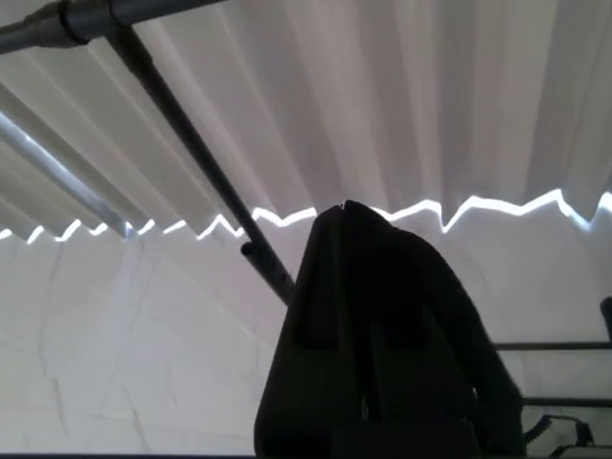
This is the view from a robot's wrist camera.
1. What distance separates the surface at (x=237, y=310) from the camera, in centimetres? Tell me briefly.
Seen from the camera, the surface at (x=237, y=310) lies at a depth of 144.4 centimetres.
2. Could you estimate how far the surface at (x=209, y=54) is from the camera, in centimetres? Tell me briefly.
Measured from the camera, the surface at (x=209, y=54) is 98.0 centimetres away.
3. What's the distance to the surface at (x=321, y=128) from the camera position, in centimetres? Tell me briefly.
The surface at (x=321, y=128) sits 117.2 centimetres from the camera.
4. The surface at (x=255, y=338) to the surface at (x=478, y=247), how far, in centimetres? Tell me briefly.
The surface at (x=255, y=338) and the surface at (x=478, y=247) are 78.1 centimetres apart.
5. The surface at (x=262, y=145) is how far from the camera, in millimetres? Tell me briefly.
Along the camera's viewing axis, the surface at (x=262, y=145) is 1243 millimetres out.
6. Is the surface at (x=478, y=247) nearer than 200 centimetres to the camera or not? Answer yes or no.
Yes.
